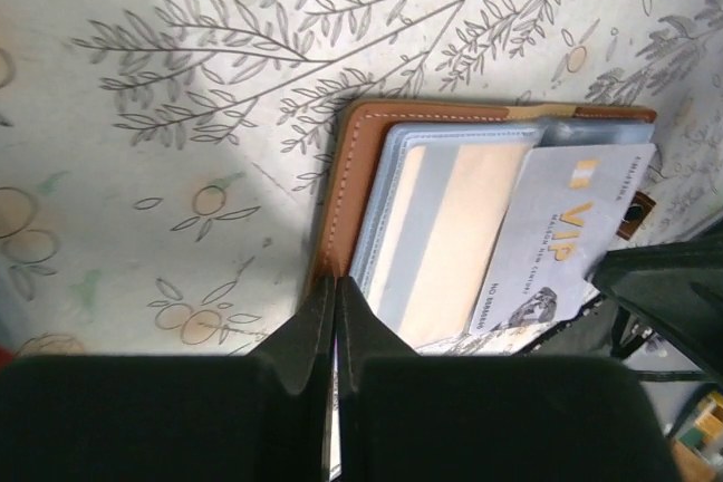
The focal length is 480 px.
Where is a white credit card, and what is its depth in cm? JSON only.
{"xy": [577, 181], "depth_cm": 17.4}
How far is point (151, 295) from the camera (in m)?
0.12
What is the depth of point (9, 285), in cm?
10.4
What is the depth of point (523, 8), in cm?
14.0
